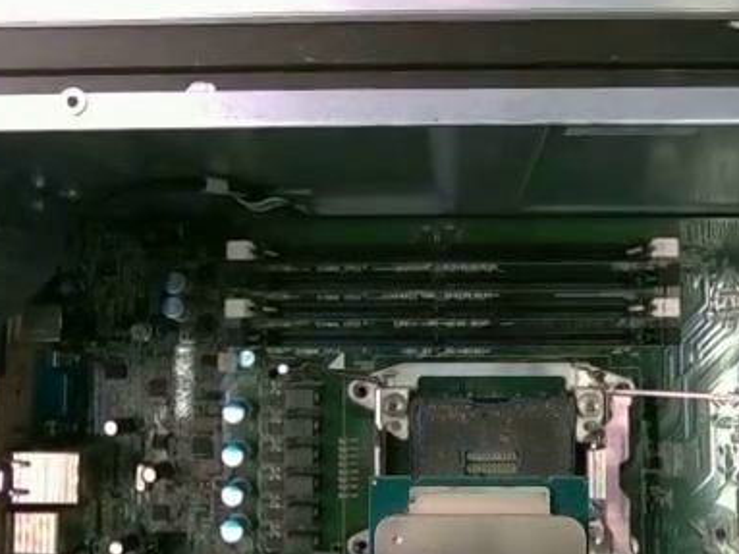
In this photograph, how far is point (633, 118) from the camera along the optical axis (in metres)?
0.129

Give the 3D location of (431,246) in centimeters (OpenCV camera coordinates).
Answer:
(2.3, -1.1, 27.9)

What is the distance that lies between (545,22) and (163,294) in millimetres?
197

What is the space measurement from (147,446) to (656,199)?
201 mm

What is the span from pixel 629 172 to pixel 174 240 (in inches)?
6.51

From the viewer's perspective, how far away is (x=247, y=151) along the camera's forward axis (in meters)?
0.208

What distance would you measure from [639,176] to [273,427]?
0.153 meters

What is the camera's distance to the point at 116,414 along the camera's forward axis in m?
0.287

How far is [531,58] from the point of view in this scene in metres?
0.131

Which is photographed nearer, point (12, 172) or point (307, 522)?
point (12, 172)

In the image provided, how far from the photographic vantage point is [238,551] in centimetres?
27.8

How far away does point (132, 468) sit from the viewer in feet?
0.933

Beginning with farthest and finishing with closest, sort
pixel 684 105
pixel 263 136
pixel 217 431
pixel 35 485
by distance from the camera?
pixel 217 431 → pixel 35 485 → pixel 263 136 → pixel 684 105

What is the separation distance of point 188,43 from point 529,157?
3.93 inches

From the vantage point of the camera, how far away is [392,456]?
273 mm

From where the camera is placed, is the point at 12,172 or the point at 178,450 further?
the point at 178,450

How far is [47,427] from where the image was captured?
0.279m

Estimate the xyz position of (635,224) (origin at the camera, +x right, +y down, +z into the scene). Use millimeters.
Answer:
(96, -19, 271)

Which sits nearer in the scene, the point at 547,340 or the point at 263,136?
the point at 263,136

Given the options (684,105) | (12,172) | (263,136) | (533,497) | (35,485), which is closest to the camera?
(684,105)

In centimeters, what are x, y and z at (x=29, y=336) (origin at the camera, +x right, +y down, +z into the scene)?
(-11.4, 2.0, 26.7)

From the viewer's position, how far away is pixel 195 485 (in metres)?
0.282
